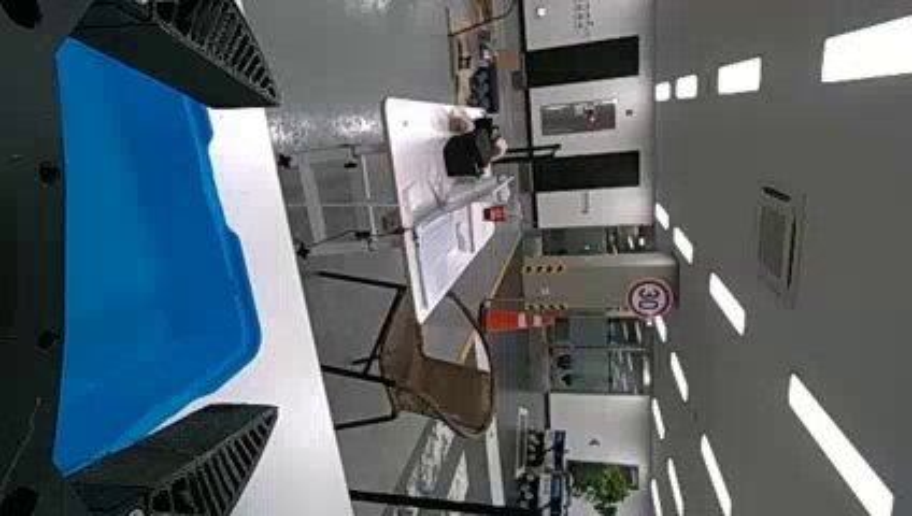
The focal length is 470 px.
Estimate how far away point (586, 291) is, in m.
8.149
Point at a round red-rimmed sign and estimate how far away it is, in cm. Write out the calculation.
Pixel: (650, 295)
Endpoints: (627, 297), (672, 297)
Span in the image = 672 - 627 = 45 px
True span ≈ 45.2 cm
Distance = focal length × true span / span in the image = 470 × 45.2 / 45 = 472.1 cm
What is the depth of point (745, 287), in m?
4.628
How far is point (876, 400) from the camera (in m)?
2.663
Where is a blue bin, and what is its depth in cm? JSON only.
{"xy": [162, 323], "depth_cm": 42.7}
